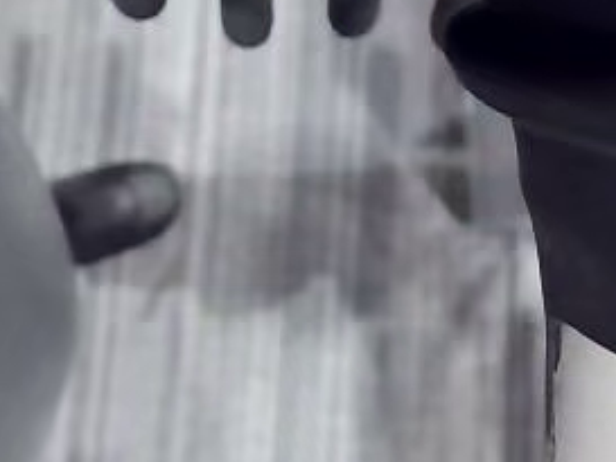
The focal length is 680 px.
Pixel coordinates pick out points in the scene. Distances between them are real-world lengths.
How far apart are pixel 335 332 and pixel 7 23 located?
1.204 ft

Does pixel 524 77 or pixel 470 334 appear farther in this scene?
pixel 470 334

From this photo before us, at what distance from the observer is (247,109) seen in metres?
0.57

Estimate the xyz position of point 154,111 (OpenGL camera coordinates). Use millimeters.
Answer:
(-126, 99, -557)

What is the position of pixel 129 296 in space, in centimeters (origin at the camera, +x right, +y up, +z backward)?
(-14.1, -5.1, -55.0)

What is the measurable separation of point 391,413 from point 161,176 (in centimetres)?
26.6

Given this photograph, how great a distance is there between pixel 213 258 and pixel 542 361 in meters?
0.29

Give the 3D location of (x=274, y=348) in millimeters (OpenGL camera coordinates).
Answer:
(-27, -93, -563)

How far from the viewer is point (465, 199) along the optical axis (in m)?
0.59

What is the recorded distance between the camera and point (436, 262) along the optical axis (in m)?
0.58

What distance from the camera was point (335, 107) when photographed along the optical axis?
22.72 inches

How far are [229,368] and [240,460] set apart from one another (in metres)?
0.07

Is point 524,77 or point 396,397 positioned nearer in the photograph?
point 524,77

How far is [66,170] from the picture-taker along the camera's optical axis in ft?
1.79

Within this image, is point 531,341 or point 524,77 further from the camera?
point 531,341

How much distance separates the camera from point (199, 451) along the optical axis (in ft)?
1.81

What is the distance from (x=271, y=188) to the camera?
568 mm

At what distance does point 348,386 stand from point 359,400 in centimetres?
1.4

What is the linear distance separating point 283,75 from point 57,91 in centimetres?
18.5

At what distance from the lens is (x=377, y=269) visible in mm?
577

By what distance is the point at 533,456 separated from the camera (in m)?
0.59
